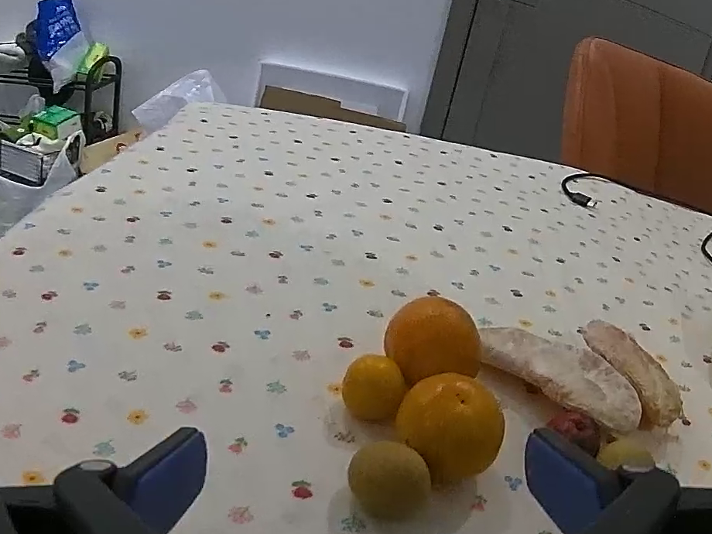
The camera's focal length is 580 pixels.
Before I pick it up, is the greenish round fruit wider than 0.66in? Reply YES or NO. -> YES
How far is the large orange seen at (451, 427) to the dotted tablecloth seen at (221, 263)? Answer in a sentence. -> The 3D distance between the large orange and the dotted tablecloth comes to 6.6in.
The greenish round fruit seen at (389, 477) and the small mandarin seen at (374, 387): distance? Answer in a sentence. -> The straight-line distance between the greenish round fruit and the small mandarin is 1.8in.
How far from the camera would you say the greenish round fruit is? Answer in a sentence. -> By my estimate, the greenish round fruit is 7.2in from the camera.
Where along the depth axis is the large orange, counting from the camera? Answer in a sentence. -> The camera depth at the large orange is 7.6in.
